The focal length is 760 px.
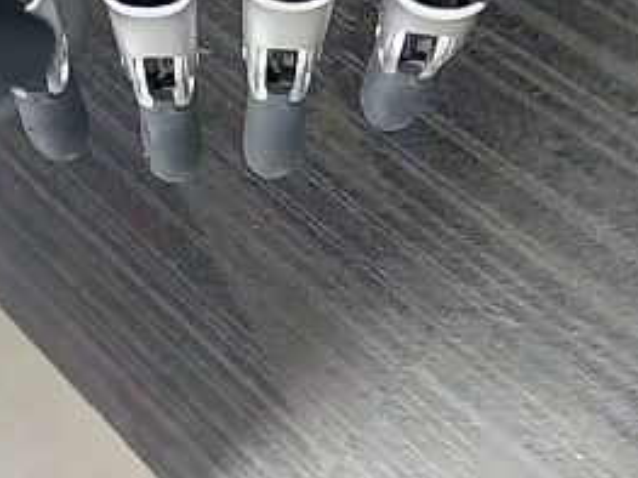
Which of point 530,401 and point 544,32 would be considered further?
point 530,401

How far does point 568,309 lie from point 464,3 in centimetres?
58.9

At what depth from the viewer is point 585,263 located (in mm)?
693

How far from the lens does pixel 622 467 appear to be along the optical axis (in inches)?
28.29

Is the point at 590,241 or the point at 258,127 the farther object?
the point at 590,241

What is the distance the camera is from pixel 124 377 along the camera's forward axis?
98.2 cm

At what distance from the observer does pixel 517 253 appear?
0.71 metres

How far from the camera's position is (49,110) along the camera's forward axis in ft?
0.57

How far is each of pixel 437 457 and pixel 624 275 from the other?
260 millimetres

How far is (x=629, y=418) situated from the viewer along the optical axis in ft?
2.32

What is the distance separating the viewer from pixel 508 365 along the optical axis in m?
0.74

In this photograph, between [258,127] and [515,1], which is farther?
[515,1]

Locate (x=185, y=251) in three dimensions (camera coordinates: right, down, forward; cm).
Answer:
(-15.7, 1.5, 88.5)

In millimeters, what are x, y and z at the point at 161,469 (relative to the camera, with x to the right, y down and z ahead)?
(-209, 308, 992)

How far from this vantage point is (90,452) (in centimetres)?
98.7

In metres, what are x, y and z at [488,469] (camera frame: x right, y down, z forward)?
(0.164, 0.228, 0.777)

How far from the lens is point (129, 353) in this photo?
0.96m

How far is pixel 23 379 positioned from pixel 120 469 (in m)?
0.19

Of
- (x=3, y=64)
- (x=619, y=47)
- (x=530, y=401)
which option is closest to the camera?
(x=3, y=64)

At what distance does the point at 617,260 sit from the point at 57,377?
0.74m

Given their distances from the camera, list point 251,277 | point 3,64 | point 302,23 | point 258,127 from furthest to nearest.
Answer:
point 251,277 → point 258,127 → point 302,23 → point 3,64

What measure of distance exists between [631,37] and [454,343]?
304mm

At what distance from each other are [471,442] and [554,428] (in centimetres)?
8.1
